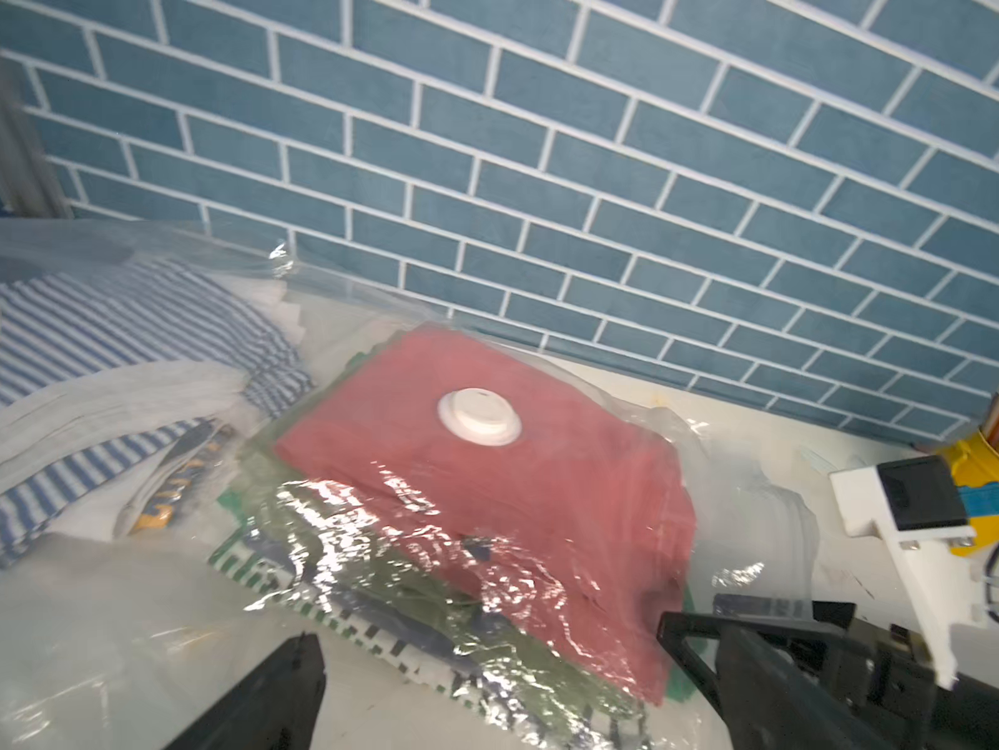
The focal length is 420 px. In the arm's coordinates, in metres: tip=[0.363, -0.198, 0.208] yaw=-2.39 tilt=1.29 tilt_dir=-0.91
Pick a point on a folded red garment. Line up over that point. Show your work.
Folded red garment: at (517, 467)
Where the gripper would land: below the image
Error right in the image ≈ 0.032 m
Error up in the image ≈ 0.122 m
Image right, in the arm's axes = (cos(yaw), sin(yaw)) = (cos(-2.39), sin(-2.39)) = (-0.731, -0.683)
Image up, in the arm's axes = (-sin(yaw), cos(yaw)) = (0.683, -0.731)
Move = error right × image right + error up × image up = 0.032 × (-0.731, -0.683) + 0.122 × (0.683, -0.731) = (0.060, -0.111) m
Goal = tip + move = (0.363, -0.198) + (0.060, -0.111) = (0.423, -0.309) m
Distance to move = √(0.060² + (-0.111)²) = 0.126 m
Lined up already (within 0.02 m)? 0.126 ≥ 0.02, so no
